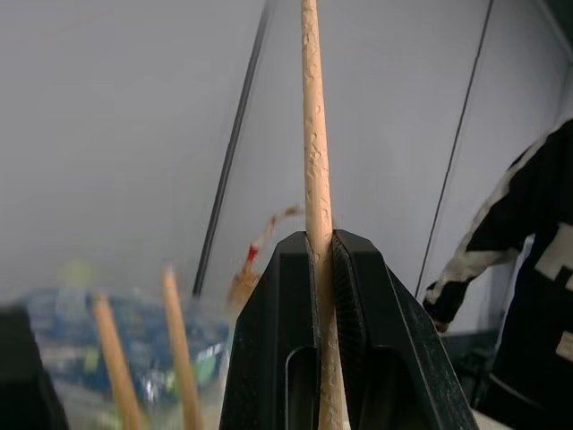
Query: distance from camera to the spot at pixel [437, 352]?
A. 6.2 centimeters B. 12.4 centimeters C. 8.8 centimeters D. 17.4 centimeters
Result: A
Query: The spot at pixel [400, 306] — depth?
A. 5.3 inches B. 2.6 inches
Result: B
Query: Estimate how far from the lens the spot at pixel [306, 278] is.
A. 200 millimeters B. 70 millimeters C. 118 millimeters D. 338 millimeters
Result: B
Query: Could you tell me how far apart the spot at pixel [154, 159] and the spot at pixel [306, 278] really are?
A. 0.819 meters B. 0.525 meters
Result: A
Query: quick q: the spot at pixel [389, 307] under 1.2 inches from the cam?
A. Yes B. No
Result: B
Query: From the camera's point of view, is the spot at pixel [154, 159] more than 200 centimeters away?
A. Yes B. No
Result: B
